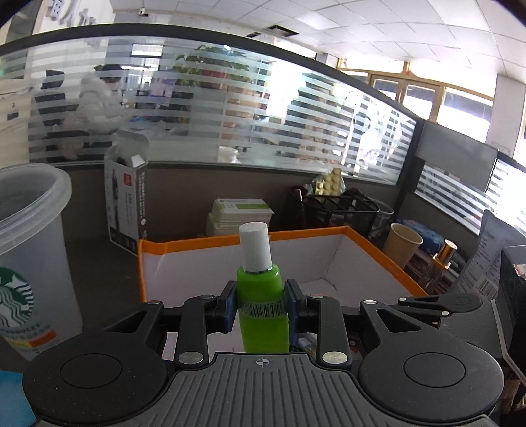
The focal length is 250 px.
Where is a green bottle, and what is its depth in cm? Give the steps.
Location: (263, 319)
Endpoints: (237, 290), (283, 286)
Span in the image = sqrt((283 - 237)^2 + (290 - 286)^2) = 46 px
Physical span ≈ 2.4 cm
Depth = focal length * physical span / span in the image = 250 * 2.4 / 46 = 13.0 cm
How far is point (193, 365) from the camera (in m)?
0.057
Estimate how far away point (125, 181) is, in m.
0.283
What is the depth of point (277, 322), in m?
0.127
